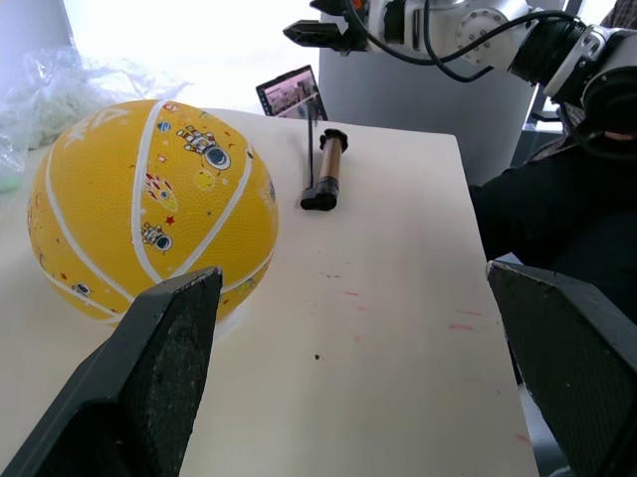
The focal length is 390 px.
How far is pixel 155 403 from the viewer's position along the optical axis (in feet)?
0.205

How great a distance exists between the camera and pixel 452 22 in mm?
373

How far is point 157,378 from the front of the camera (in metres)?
0.063

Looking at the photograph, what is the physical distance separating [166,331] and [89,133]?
0.720ft

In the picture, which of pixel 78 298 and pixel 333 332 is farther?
pixel 333 332

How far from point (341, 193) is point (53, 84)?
20.06 inches

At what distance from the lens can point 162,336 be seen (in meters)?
0.066

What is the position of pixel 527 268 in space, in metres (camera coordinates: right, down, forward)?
(0.050, 0.008, 0.092)

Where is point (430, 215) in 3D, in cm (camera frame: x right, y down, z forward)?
(14.0, -2.6, 48.5)

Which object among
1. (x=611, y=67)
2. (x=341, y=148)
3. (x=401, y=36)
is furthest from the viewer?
(x=341, y=148)

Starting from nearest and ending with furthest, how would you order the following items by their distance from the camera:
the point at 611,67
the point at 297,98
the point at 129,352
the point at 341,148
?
1. the point at 129,352
2. the point at 611,67
3. the point at 341,148
4. the point at 297,98

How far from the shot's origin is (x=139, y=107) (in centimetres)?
25.3

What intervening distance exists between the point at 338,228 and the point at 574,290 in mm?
383

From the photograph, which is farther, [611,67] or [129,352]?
[611,67]

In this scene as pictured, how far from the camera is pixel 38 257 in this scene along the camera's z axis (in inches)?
10.01

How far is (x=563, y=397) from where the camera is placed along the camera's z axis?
0.235 ft

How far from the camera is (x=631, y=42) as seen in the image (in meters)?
0.328

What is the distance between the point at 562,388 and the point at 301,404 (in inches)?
9.02

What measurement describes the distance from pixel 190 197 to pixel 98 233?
56 mm

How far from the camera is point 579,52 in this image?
0.340 meters

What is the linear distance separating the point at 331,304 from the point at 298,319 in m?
0.036

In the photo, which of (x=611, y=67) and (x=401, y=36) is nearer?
(x=611, y=67)

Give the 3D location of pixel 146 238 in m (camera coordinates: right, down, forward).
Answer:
(-0.100, 0.002, 0.225)
